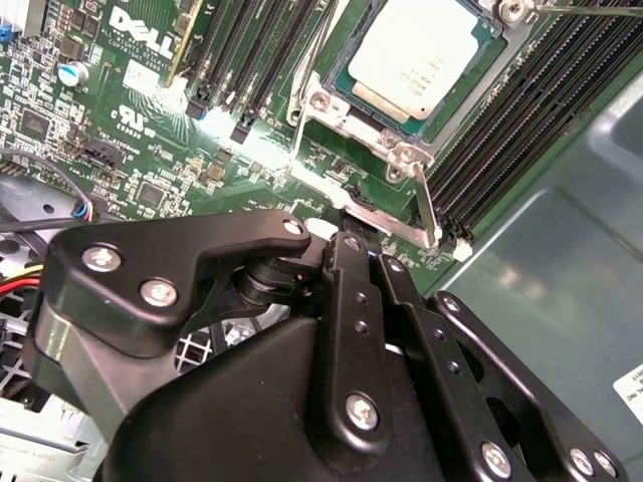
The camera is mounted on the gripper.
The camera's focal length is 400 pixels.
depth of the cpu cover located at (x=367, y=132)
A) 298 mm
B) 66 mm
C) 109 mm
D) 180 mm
D
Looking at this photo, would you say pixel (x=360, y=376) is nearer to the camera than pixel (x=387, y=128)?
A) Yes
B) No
A
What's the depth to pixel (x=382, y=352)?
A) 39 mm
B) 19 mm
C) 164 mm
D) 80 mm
D
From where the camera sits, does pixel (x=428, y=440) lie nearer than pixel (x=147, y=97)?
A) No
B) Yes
B
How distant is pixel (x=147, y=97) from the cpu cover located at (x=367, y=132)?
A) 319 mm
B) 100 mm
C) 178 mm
B
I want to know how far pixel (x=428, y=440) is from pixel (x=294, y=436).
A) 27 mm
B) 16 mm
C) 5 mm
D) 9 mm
A
